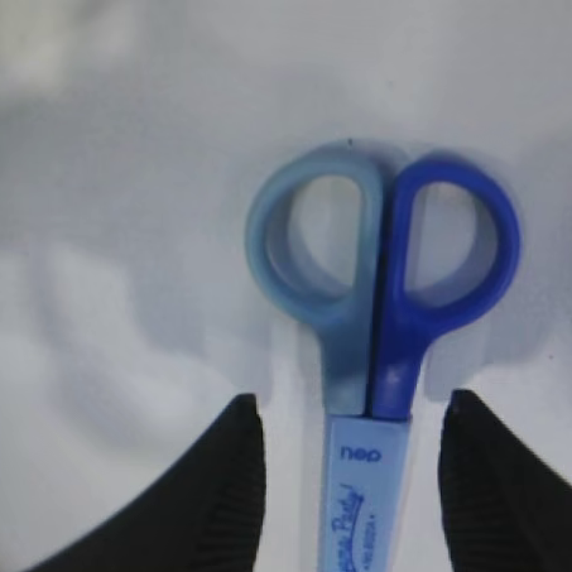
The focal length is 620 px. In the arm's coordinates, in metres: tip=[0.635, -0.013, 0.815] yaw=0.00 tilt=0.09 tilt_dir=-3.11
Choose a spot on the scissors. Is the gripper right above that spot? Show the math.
Scissors: at (375, 333)
Where the gripper would land: (351, 385)
Offset right in the image: about 0.004 m
Offset up in the image: about 0.010 m
Image right, in the arm's axes = (cos(yaw), sin(yaw)) = (cos(0.00), sin(0.00)) = (1.000, 0.000)
Image up, in the arm's axes = (-sin(yaw), cos(yaw)) = (0.000, 1.000)
Move = offset right * image right + offset up * image up = 0.004 * (1.000, 0.000) + 0.010 * (0.000, 1.000) = (0.004, 0.010) m
Goal = tip + move = (0.635, -0.013) + (0.004, 0.010) = (0.639, -0.003) m
Distance to move = sqrt(0.004^2 + 0.010^2) = 0.011 m
Lined up (within 0.02 m)? 0.011 < 0.02, so yes
